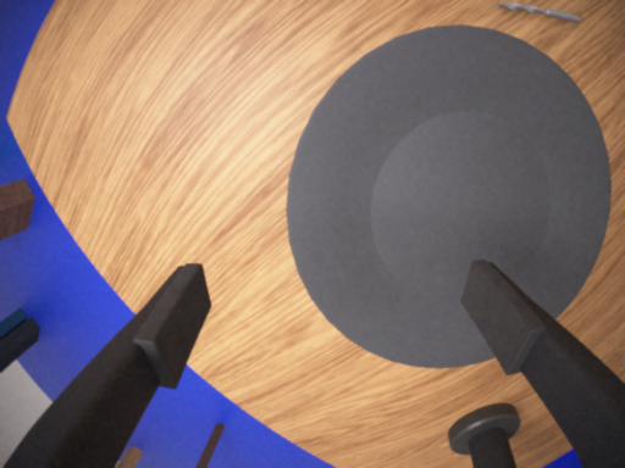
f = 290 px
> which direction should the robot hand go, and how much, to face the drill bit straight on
Needs 150 millimetres to the right and 154 millimetres up to point at the drill bit.
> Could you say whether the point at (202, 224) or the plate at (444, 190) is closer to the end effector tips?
The plate is nearer.
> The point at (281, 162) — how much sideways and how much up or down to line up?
I'd say 31 millimetres to the left and 25 millimetres up.
